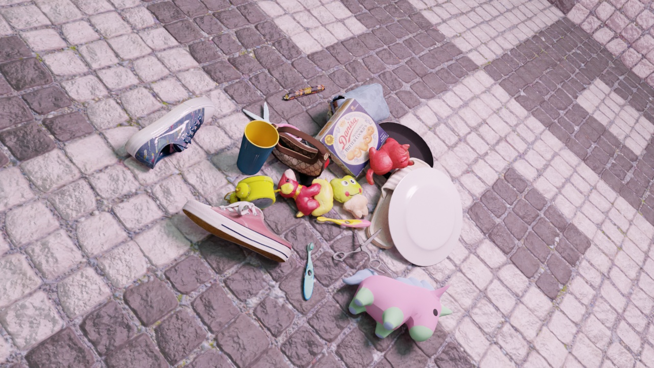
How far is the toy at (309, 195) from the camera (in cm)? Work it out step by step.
Opposite edges: (278, 191), (333, 191)
Physical size parallel to the image plane ≈ 12.7 cm
Size in the image = 333 - 278 = 55 px
Focal length ≈ 470 px
Distance from the camera = focal length × physical size / size in the image = 470 × 12.7 / 55 = 108.5 cm
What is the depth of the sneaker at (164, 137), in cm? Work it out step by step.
Opposite edges: (130, 155), (212, 102)
Physical size parallel to the image plane ≈ 21.7 cm
Size in the image = √((212 - 130)² + (155 - 102)²) = 98 px
Distance from the camera = focal length × physical size / size in the image = 470 × 21.7 / 98 = 104.1 cm
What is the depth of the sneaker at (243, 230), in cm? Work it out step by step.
Opposite edges: (185, 202), (291, 248)
Physical size parallel to the image plane ≈ 23.8 cm
Size in the image = √((291 - 185)² + (248 - 202)²) = 116 px
Distance from the camera = focal length × physical size / size in the image = 470 × 23.8 / 116 = 96.4 cm
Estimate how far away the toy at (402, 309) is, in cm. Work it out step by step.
Opposite edges: (355, 294), (451, 313)
Physical size parallel to the image plane ≈ 21.0 cm
Size in the image = √((451 - 355)² + (313 - 294)²) = 98 px
Distance from the camera = focal length × physical size / size in the image = 470 × 21.0 / 98 = 100.7 cm
